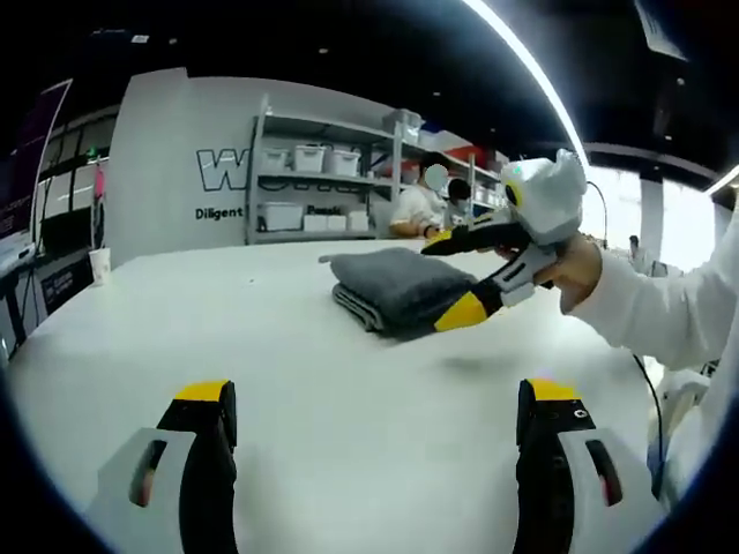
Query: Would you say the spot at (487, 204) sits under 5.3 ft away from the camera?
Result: no
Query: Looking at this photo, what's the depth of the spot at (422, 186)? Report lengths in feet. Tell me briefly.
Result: Around 5.8 ft.
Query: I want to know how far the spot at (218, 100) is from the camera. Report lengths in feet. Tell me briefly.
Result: Somewhere near 5.7 ft.
